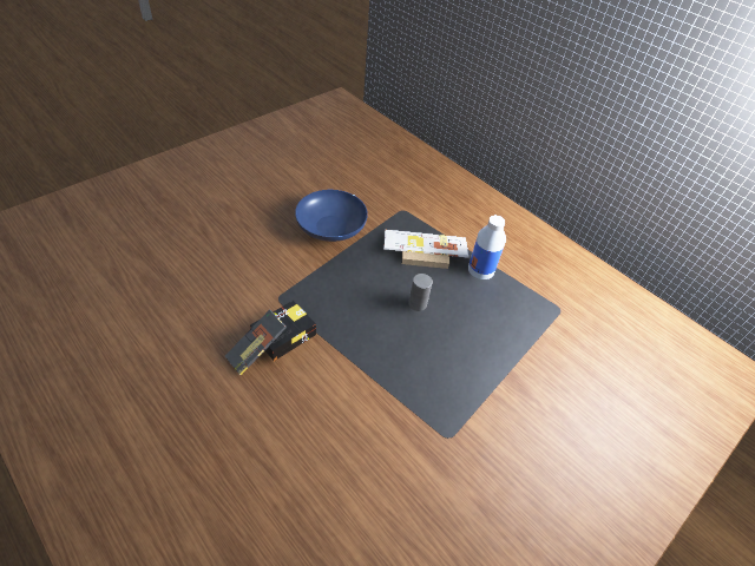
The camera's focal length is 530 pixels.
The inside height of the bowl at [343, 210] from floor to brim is 3.9 cm.
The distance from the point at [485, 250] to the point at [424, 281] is 14.6 cm.
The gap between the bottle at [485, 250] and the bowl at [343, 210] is 23.1 cm.
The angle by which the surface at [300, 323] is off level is 1 degree.
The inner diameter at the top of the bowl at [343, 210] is 14.9 cm.
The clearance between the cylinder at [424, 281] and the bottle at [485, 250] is 12.6 cm.
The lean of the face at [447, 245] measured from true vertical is 76 degrees.
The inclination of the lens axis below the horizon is 48 degrees.
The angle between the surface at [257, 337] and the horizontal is 30 degrees.
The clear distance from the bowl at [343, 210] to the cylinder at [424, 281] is 18.0 cm.
